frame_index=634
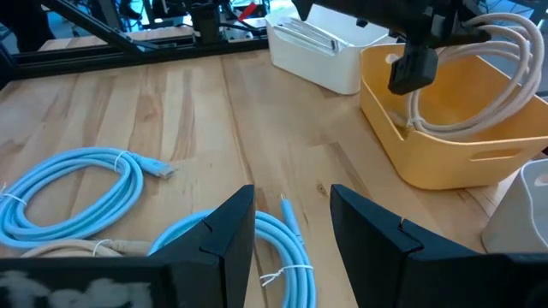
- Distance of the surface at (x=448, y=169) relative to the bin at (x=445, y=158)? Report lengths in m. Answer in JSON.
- {"answer_m": 0.02}
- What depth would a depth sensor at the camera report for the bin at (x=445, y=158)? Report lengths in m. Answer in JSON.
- {"answer_m": 0.25}
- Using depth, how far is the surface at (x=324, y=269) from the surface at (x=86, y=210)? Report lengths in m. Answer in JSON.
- {"answer_m": 0.23}
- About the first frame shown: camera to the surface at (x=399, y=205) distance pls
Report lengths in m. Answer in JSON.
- {"answer_m": 0.28}
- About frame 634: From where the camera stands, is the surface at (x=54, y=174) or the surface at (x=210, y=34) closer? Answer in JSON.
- {"answer": "surface at (x=54, y=174)"}
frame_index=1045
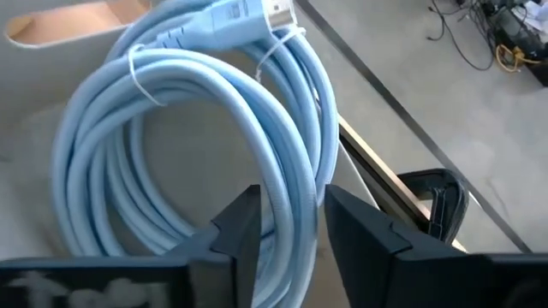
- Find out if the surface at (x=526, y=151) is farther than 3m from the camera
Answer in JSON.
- {"answer": false}
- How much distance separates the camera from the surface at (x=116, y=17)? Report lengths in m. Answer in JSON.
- {"answer_m": 0.19}
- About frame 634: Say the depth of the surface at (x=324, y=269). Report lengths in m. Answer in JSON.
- {"answer_m": 0.24}
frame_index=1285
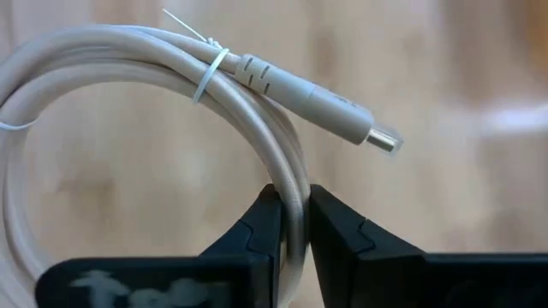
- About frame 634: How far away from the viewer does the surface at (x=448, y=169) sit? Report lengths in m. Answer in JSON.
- {"answer_m": 0.26}
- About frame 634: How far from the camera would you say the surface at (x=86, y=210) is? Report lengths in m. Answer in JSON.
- {"answer_m": 0.27}
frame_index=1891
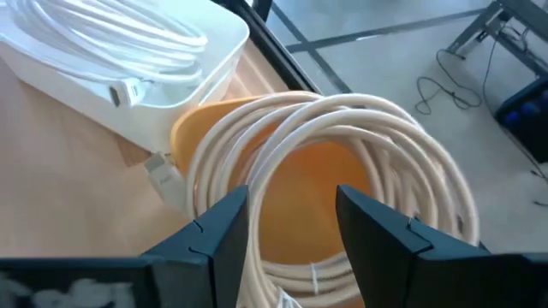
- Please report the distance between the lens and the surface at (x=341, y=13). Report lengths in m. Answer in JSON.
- {"answer_m": 2.30}
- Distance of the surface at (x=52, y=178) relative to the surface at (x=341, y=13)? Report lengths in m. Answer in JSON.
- {"answer_m": 2.50}
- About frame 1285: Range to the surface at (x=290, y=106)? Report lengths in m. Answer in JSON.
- {"answer_m": 0.08}
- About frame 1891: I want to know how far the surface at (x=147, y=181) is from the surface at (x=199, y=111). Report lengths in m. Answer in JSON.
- {"answer_m": 0.09}
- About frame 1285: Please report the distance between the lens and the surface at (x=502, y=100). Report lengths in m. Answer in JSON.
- {"answer_m": 0.20}
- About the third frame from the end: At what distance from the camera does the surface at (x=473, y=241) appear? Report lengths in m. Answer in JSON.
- {"answer_m": 1.61}
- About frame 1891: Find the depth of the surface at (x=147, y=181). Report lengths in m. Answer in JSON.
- {"answer_m": 0.24}
